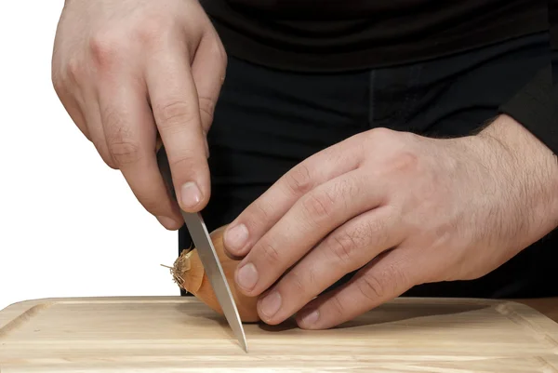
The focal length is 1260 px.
The knife near (207, 256) appears at a camera distance of 741 mm.
The vector from the onion near (202, 284) to the knife near (207, 256) has a length of 31 mm.
Relative to the camera, the onion near (202, 284) sits at a depth of 765 mm.
Relative to the camera, pixel (393, 187) sits at a depth of 708 mm.
The segment joining pixel (356, 302) and pixel (483, 265) has a length of 78 mm.
From where the picture was taken, pixel (365, 207) is about 710 mm away.
The distance separating pixel (393, 187) and pixel (365, 207) is roughly 20 mm.
